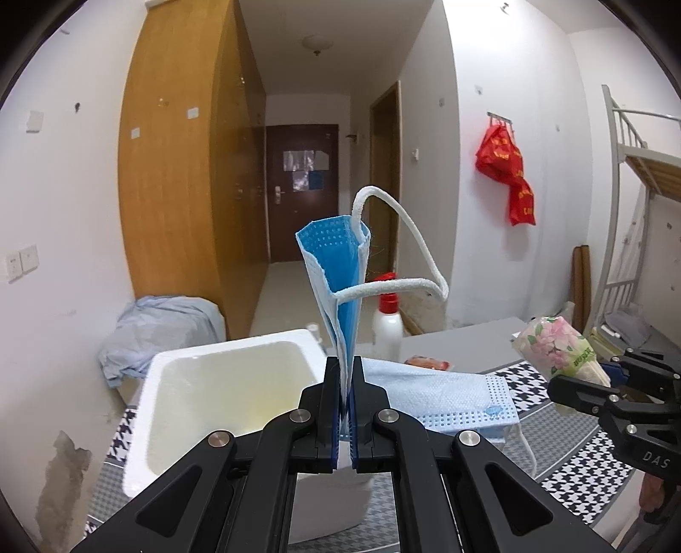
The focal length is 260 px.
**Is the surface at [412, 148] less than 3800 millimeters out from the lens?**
yes

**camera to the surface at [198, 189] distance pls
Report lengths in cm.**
It's roughly 107.3 centimeters from the lens.

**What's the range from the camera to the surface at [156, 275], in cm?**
It's 118.8 centimeters away.

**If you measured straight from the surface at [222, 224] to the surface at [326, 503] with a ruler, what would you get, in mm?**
About 1478 millimeters, straight-line.

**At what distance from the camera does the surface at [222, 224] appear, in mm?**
1341 millimeters from the camera.

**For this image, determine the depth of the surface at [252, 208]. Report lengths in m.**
That's 2.329 meters.

